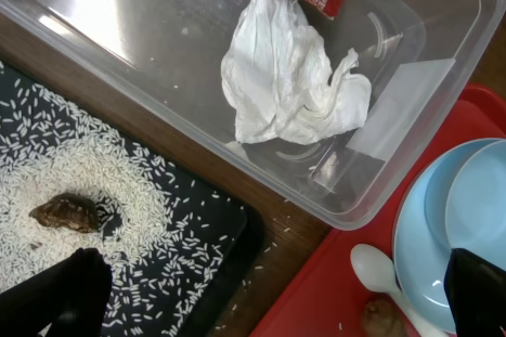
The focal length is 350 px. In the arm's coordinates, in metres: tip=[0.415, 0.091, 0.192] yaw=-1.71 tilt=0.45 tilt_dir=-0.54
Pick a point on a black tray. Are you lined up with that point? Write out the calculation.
Black tray: at (237, 221)
Where the gripper would land: (231, 172)
Error right in the image ≈ 0.006 m
Error up in the image ≈ -0.042 m
Image right, in the arm's axes = (cos(yaw), sin(yaw)) = (cos(-1.71), sin(-1.71)) = (-0.139, -0.990)
Image up, in the arm's axes = (-sin(yaw), cos(yaw)) = (0.990, -0.139)
Move = error right · image right + error up · image up = 0.006 · (-0.139, -0.990) + (-0.042) · (0.990, -0.139) = (-0.042, 0.000) m
Goal = tip + move = (0.415, 0.091) + (-0.042, 0.000) = (0.373, 0.091) m
Length of the move = √((-0.042)² + 0.000²) = 0.042 m
Lined up (within 0.02 m)? 0.042 ≥ 0.02, so no
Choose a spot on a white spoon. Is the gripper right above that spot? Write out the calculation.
White spoon: at (372, 264)
Where the gripper would land: (231, 172)
Error right in the image ≈ 0.126 m
Error up in the image ≈ -0.084 m
Image right, in the arm's axes = (cos(yaw), sin(yaw)) = (cos(-1.71), sin(-1.71)) = (-0.139, -0.990)
Image up, in the arm's axes = (-sin(yaw), cos(yaw)) = (0.990, -0.139)
Move = error right · image right + error up · image up = 0.126 · (-0.139, -0.990) + (-0.084) · (0.990, -0.139) = (-0.101, -0.113) m
Goal = tip + move = (0.415, 0.091) + (-0.101, -0.113) = (0.314, -0.022) m
Length of the move = √((-0.101)² + (-0.113)²) = 0.152 m
Lined up (within 0.02 m)? 0.152 ≥ 0.02, so no
